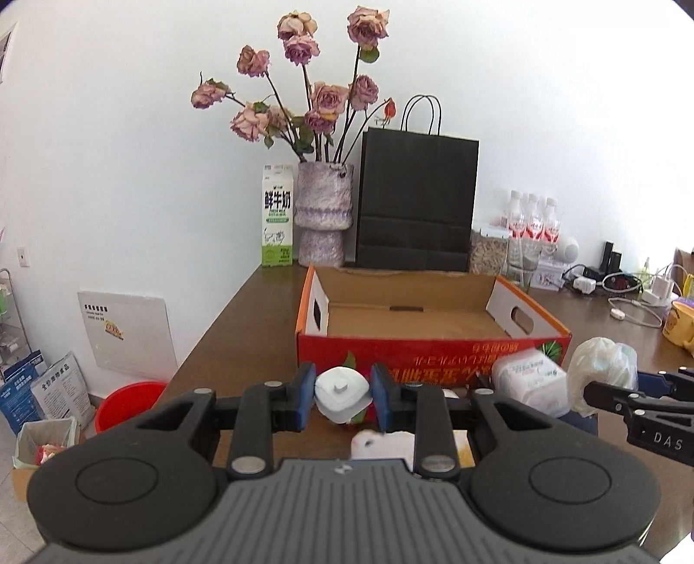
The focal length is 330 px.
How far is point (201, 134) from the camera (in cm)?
73.1
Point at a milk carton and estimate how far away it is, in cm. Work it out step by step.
Location: (278, 217)
Opposite edges: (261, 216), (293, 216)
Apparent size = 293 − 261 = 32 px
Real size ≈ 7.3 cm
Depth = focal length × real size ÷ apparent size = 330 × 7.3 ÷ 32 = 75.3 cm
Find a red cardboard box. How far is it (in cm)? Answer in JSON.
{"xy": [434, 313], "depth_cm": 54.8}
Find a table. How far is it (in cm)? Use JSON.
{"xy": [243, 330], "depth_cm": 45.9}
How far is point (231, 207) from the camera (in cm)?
80.4
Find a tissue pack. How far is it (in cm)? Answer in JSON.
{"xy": [531, 375], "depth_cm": 27.7}
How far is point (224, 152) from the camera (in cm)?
75.1
